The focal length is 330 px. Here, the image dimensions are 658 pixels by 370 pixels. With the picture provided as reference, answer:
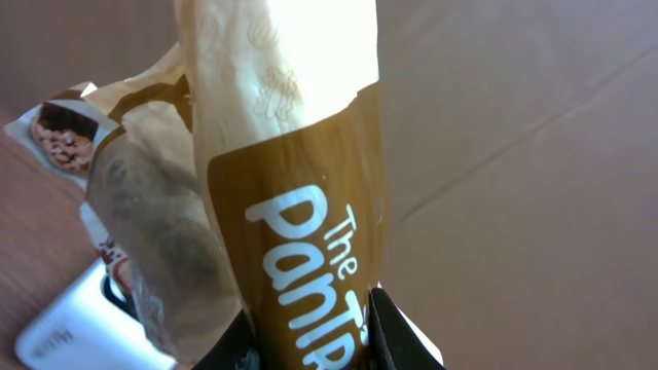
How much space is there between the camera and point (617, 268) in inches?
12.70

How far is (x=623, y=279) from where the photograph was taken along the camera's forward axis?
0.324 meters

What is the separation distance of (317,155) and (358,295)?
0.031 metres

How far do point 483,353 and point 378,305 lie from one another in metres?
0.378

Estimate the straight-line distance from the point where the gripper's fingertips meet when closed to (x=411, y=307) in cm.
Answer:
30.9

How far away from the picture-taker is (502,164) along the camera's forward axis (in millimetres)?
313

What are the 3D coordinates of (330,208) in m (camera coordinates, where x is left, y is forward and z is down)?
(-0.001, 0.064, 0.005)

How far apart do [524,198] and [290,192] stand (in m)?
0.325

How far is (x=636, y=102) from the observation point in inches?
11.13

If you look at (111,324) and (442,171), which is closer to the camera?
(111,324)

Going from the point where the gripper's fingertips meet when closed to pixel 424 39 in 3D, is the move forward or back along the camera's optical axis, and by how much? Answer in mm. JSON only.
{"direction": "forward", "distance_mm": 200}

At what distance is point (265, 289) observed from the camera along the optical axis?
63 mm

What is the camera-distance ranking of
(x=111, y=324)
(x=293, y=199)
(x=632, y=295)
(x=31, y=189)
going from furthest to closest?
(x=632, y=295), (x=31, y=189), (x=111, y=324), (x=293, y=199)

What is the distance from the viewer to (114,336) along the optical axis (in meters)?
0.229

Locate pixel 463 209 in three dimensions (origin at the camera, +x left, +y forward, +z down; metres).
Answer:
(-0.136, 0.330, 0.025)

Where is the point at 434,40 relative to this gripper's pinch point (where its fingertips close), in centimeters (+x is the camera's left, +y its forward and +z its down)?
(-9.6, 19.8, -16.1)

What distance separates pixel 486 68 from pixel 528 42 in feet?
0.125

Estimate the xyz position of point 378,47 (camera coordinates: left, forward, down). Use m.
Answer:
(-0.048, 0.301, -0.123)

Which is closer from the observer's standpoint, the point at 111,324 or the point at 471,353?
the point at 111,324

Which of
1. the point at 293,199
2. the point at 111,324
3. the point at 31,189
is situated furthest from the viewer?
the point at 31,189

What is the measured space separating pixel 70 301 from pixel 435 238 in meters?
0.310

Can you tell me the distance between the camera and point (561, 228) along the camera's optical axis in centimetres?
32.1

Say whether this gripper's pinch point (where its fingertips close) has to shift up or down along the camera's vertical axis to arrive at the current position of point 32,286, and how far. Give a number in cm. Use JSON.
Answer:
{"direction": "down", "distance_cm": 4.3}

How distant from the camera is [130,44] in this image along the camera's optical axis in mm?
335

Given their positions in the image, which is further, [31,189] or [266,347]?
[31,189]

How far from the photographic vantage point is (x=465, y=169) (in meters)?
0.319

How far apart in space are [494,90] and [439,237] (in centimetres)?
15.0
